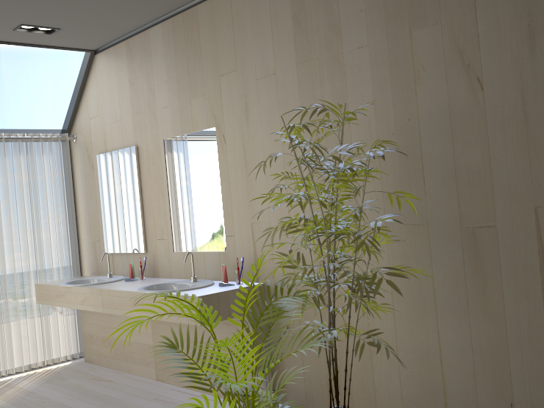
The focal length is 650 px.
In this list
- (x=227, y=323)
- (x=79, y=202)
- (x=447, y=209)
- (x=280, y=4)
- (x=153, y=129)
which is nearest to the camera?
(x=447, y=209)

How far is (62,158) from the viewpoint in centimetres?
599

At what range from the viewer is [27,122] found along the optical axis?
15.3m

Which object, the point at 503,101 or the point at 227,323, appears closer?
the point at 503,101

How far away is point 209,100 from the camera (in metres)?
4.52

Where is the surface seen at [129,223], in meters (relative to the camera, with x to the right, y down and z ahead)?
(-1.19, 0.16, 5.38)

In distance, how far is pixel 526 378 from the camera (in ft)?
9.72

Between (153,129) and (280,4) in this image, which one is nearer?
(280,4)

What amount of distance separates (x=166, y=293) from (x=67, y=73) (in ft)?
47.8

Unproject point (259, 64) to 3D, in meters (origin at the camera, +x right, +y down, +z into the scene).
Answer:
(-0.08, -0.89, 4.11)

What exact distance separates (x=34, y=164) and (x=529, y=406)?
14.7ft

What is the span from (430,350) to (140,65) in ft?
10.4

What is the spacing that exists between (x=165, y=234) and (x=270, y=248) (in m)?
1.20

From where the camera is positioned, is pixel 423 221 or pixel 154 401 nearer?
pixel 423 221

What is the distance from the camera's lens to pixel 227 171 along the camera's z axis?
442 centimetres

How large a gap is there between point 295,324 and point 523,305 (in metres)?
1.49

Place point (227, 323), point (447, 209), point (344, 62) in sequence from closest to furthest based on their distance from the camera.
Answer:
point (447, 209)
point (344, 62)
point (227, 323)

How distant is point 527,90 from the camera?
113 inches

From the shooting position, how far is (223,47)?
4366 mm

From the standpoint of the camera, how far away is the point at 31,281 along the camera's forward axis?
5739 millimetres

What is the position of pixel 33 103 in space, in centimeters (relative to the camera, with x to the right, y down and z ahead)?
(-569, -240, 1538)

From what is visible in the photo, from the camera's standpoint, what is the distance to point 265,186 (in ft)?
13.6

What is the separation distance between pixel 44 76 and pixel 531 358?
578 inches
